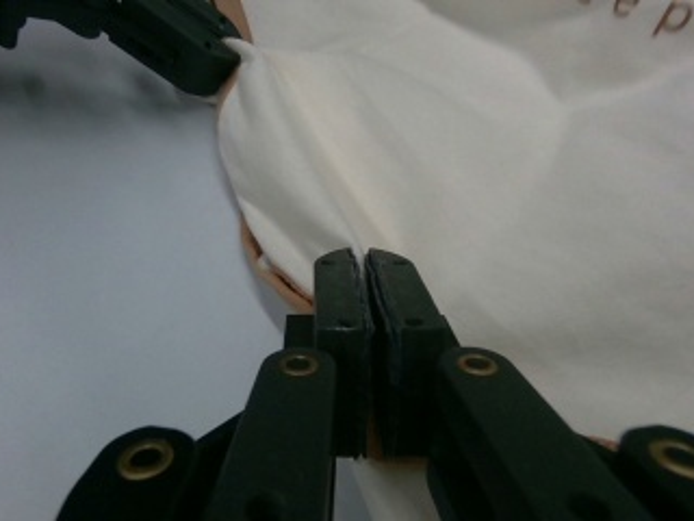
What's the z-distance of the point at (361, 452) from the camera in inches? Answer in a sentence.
Relative to the camera, the point at (361, 452) sits at a depth of 3.2 inches.
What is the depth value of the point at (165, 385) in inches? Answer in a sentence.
Looking through the camera, the point at (165, 385) is about 4.7 inches away.
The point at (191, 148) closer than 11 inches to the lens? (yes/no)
Yes
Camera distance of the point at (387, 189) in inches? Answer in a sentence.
The picture puts the point at (387, 189) at a depth of 5.0 inches.
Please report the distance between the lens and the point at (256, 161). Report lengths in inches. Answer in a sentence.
The point at (256, 161) sits 5.3 inches from the camera.
